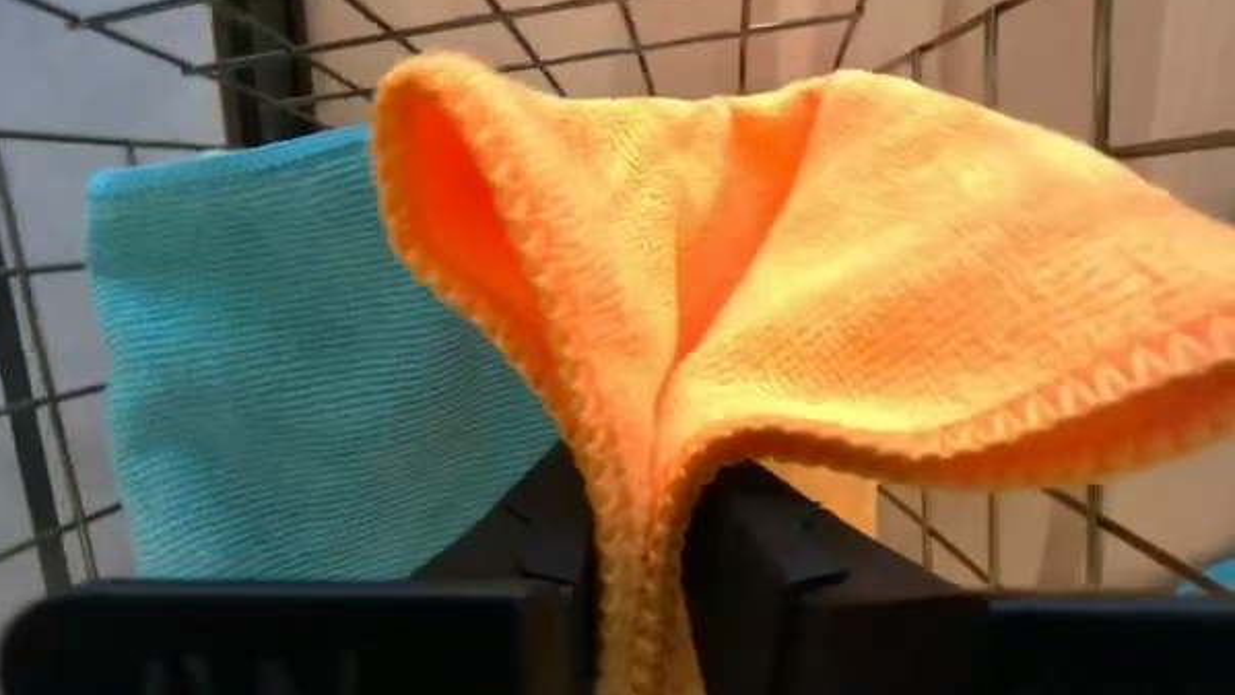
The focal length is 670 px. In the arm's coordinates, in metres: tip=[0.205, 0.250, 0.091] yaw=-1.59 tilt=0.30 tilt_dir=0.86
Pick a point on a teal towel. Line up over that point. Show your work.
Teal towel: at (287, 370)
Where the gripper would land: (642, 449)
Offset right in the picture ≈ -0.079 m
Offset up in the picture ≈ 0.006 m
Picture right, in the arm's axes = (cos(yaw), sin(yaw)) = (cos(-1.59), sin(-1.59)) = (-0.019, -1.000)
Picture up, in the arm's axes = (-sin(yaw), cos(yaw)) = (1.000, -0.019)
Move = offset right · picture right + offset up · picture up = -0.079 · (-0.019, -1.000) + 0.006 · (1.000, -0.019) = (0.008, 0.079) m
Target = tip + move = (0.205, 0.250) + (0.008, 0.079) = (0.213, 0.329) m
Length of the move = √(0.008² + 0.079²) = 0.079 m
Lined up before moving (within 0.02 m)? 0.079 ≥ 0.02, so no
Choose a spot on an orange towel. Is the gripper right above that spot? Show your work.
Orange towel: at (625, 504)
Where the gripper would land: (642, 449)
Offset right in the picture ≈ 0.003 m
Offset up in the picture ≈ 0.005 m (as if seen from straight overhead; perspective puts the point's pixel below the landing spot)
Picture right, in the arm's axes = (cos(yaw), sin(yaw)) = (cos(-1.59), sin(-1.59)) = (-0.019, -1.000)
Picture up, in the arm's axes = (-sin(yaw), cos(yaw)) = (1.000, -0.019)
Move = offset right · picture right + offset up · picture up = 0.003 · (-0.019, -1.000) + 0.005 · (1.000, -0.019) = (0.005, -0.003) m
Target = tip + move = (0.205, 0.250) + (0.005, -0.003) = (0.210, 0.247) m
Length of the move = √(0.005² + (-0.003)²) = 0.006 m
Lined up (within 0.02 m)? 0.006 < 0.02, so yes
